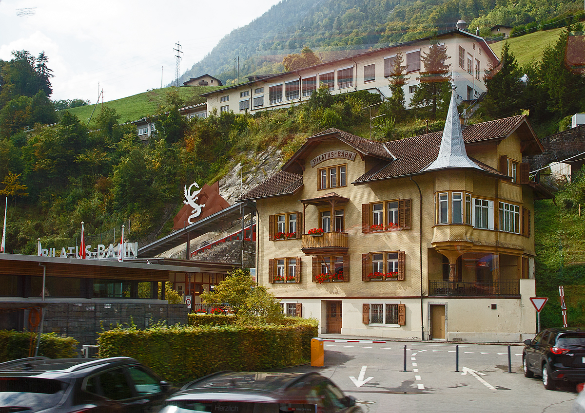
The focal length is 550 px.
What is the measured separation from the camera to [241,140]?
7162cm

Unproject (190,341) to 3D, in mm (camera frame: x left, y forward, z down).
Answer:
(2800, 15102, 3713)

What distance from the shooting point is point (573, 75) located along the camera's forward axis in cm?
5144

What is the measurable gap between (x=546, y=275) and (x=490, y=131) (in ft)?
37.4

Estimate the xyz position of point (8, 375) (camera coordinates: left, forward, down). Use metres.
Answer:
(3.44, 6.65, 2.05)

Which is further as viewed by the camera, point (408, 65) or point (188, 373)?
point (408, 65)

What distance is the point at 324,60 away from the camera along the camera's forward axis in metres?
75.1

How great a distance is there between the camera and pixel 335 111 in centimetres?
6322

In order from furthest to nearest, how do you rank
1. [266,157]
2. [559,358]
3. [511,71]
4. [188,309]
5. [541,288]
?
[266,157] > [511,71] > [541,288] > [188,309] > [559,358]

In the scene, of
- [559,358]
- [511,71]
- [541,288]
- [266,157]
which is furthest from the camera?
[266,157]

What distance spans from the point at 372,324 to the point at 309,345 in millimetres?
14323

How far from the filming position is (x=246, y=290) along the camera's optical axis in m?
25.3

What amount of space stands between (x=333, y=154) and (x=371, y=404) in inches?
1044

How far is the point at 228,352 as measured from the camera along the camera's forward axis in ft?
53.8

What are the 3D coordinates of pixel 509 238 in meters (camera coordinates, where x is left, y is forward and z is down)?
(-13.37, 33.81, 1.97)

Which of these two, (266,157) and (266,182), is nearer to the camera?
(266,182)

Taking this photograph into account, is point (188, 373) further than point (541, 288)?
No

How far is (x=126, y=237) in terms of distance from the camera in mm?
68812

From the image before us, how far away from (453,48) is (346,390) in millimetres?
51407

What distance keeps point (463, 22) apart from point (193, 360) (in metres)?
67.4

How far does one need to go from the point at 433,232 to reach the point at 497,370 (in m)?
13.9

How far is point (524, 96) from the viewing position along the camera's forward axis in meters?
52.5

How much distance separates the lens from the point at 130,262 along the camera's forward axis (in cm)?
2452
